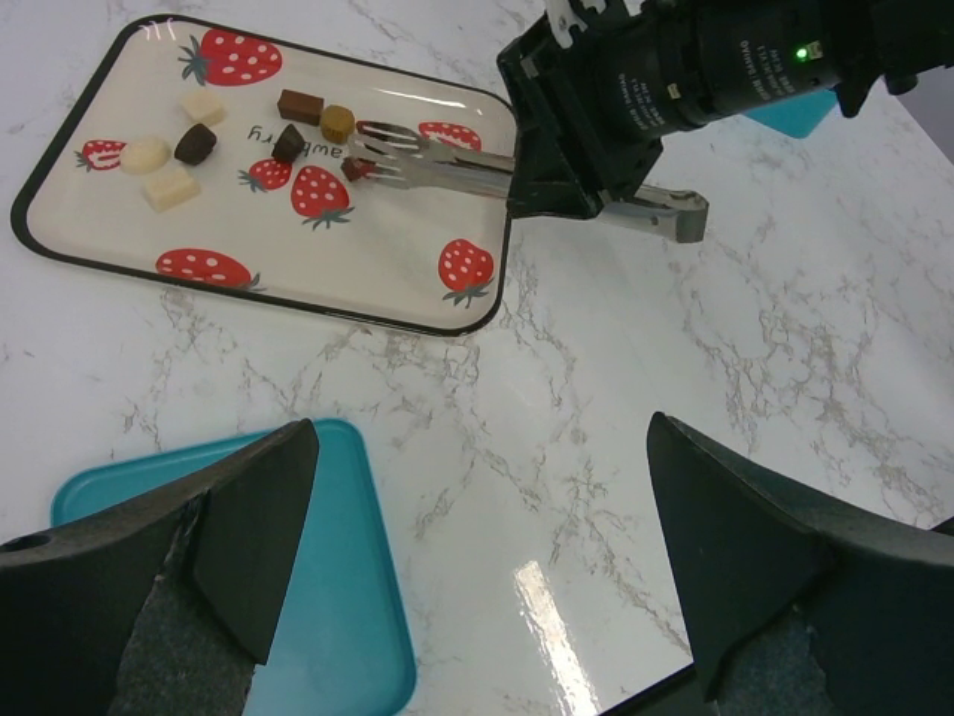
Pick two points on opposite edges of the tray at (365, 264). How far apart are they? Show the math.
True span ~ 36.2 cm
Edge pixels: (62, 126), (507, 219)
Span in the image = sqrt((507 - 62)**2 + (219 - 126)**2) = 455 px
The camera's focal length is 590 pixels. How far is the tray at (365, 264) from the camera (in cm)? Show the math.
Depth = focal length * true span / span in the image = 590 * 36.2 / 455 = 46.9 cm
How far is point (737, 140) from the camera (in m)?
0.618
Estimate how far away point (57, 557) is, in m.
0.065
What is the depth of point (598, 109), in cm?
29.1
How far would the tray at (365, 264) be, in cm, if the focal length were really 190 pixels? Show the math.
Depth = focal length * true span / span in the image = 190 * 36.2 / 455 = 15.1 cm
